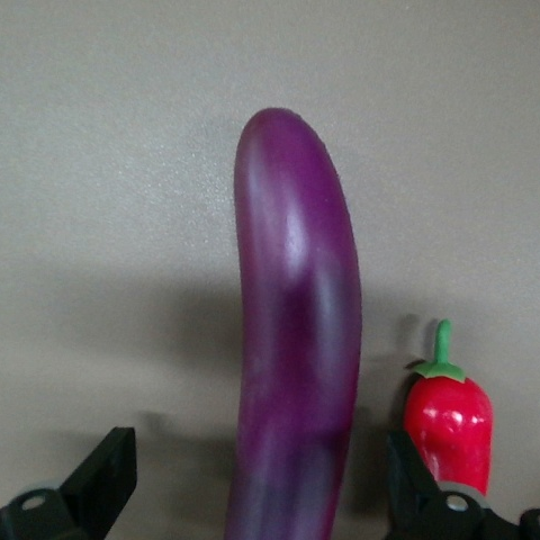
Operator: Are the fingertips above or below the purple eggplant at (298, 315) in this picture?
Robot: below
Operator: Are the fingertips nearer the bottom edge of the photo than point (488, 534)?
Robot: no
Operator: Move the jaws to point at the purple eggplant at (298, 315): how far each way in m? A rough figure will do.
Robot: 0.01 metres to the right and 0.05 metres up
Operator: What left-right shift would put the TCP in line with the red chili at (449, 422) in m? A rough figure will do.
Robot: 0.07 metres to the right
